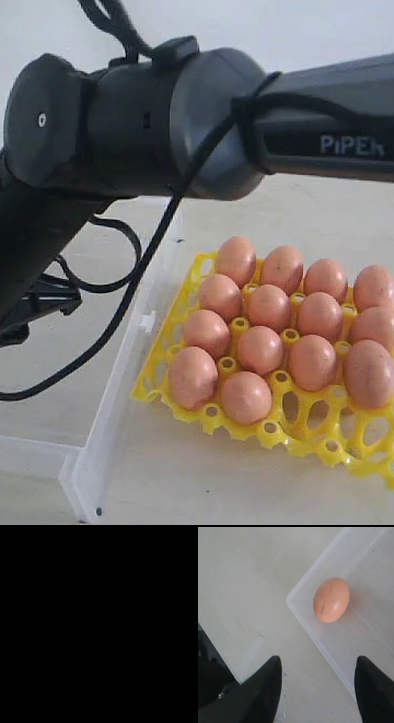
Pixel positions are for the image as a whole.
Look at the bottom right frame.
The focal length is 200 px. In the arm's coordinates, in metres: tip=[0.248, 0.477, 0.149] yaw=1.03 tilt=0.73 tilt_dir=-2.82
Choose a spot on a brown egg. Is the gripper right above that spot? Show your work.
Brown egg: pixel (331, 600)
Going straight down, the gripper lands at: (384, 653)
Gap right in the picture ≈ -0.046 m
Gap up in the picture ≈ 0.060 m
Picture right, in the arm's axes = (cos(yaw), sin(yaw)) = (cos(1.03), sin(1.03)) = (0.515, 0.857)
Picture up, in the arm's axes = (-sin(yaw), cos(yaw)) = (-0.857, 0.515)
Move = gap right · picture right + gap up · picture up = -0.046 · (0.515, 0.857) + 0.060 · (-0.857, 0.515) = (-0.075, -0.009) m
Goal = tip + move = (0.248, 0.477) + (-0.075, -0.009) = (0.173, 0.468) m
Length of the move = √((-0.075)² + (-0.009)²) = 0.076 m
Lined up (within 0.02 m)? 0.076 ≥ 0.02, so no
